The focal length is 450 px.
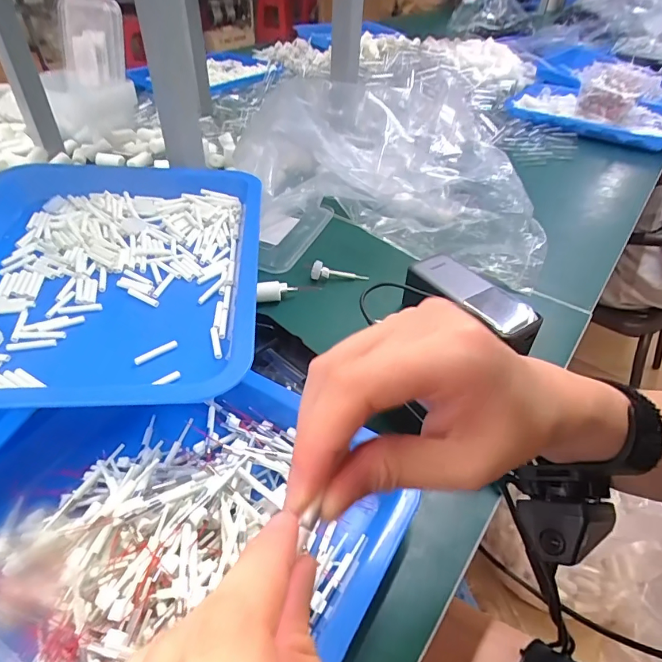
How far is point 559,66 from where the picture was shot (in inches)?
40.16

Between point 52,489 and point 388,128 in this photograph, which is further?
point 388,128

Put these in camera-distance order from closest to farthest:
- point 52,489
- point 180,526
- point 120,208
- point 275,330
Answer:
point 180,526 → point 52,489 → point 275,330 → point 120,208

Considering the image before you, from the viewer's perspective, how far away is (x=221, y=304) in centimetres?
36.1

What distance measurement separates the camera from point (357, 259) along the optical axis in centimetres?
51.1

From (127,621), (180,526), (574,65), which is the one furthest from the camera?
(574,65)

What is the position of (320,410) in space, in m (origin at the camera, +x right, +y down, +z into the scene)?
(-0.003, 0.024, 0.136)

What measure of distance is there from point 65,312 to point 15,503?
136mm

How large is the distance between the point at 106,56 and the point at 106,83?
0.133 feet

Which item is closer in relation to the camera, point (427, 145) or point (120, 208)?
point (120, 208)

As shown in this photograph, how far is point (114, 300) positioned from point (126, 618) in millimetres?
230

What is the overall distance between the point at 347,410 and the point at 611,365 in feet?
5.044

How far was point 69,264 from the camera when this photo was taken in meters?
0.389

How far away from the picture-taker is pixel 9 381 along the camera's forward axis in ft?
0.961

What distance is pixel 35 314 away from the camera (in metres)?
0.345

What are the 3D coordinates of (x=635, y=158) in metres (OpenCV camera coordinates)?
(0.523, -0.296, 0.779)

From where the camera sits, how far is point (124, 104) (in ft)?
2.536

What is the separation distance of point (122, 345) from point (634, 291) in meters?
0.998

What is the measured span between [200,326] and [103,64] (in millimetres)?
652

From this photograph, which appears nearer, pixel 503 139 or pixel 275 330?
pixel 275 330

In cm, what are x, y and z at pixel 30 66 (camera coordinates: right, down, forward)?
(-42.3, -37.2, 64.0)

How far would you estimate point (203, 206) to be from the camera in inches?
18.54

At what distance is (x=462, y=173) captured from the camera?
0.548 meters
